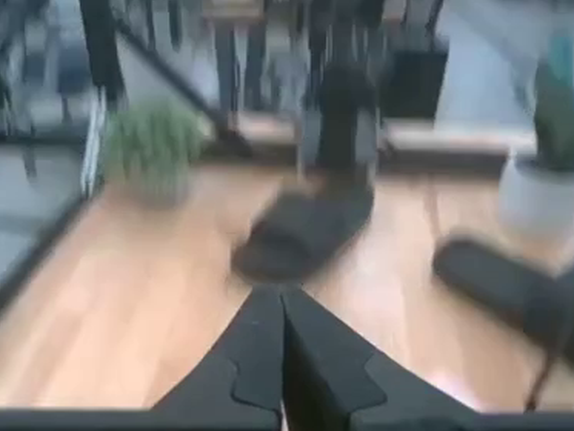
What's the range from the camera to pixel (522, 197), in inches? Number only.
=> 26.2
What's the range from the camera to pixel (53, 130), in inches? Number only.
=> 33.3
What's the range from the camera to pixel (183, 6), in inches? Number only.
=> 80.1
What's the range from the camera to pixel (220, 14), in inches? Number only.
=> 78.5
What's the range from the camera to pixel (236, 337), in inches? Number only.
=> 3.1
